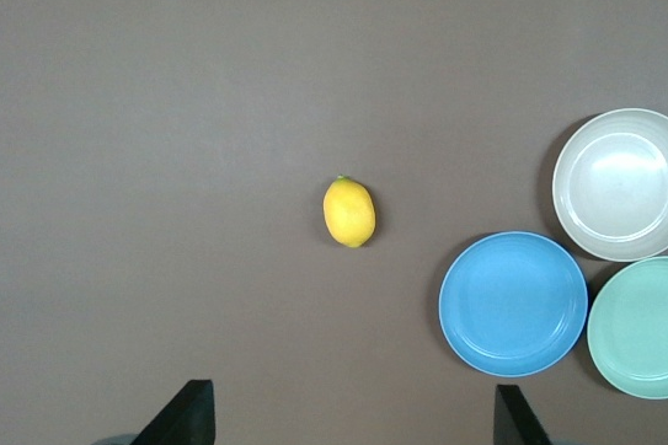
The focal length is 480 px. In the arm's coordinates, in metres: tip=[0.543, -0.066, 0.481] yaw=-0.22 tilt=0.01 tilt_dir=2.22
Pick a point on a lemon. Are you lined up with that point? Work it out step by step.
Lemon: pixel (349, 215)
Spot straight below the gripper: (381, 244)
Gap right in the picture ≈ -0.037 m
Gap up in the picture ≈ 0.044 m
Picture right, in the arm's axes = (cos(yaw), sin(yaw)) = (cos(-0.22), sin(-0.22)) = (0.976, -0.218)
Picture up, in the arm's axes = (-sin(yaw), cos(yaw)) = (0.218, 0.976)
Move = gap right × picture right + gap up × picture up = -0.037 × (0.976, -0.218) + 0.044 × (0.218, 0.976) = (-0.027, 0.051) m
Goal = tip + move = (0.543, -0.066) + (-0.027, 0.051) = (0.516, -0.015) m
Distance to move = √((-0.027)² + 0.051²) = 0.058 m
Lined up (within 0.02 m)? 0.058 ≥ 0.02, so no
